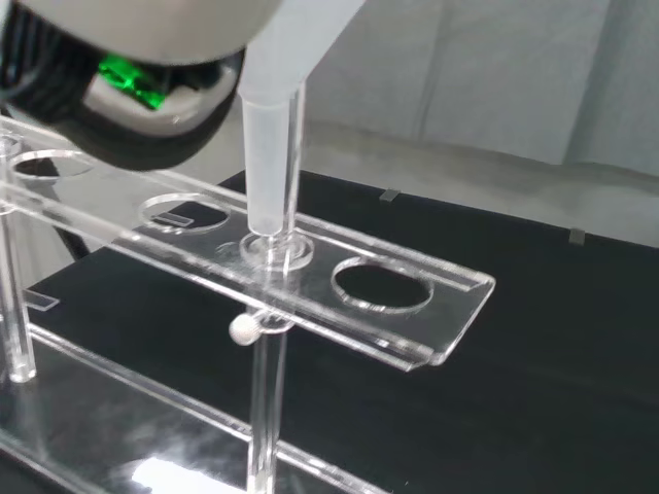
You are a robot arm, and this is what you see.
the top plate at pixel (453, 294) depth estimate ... 281mm
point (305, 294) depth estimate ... 267mm
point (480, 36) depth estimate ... 872mm
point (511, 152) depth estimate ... 906mm
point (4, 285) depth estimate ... 442mm
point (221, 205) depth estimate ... 334mm
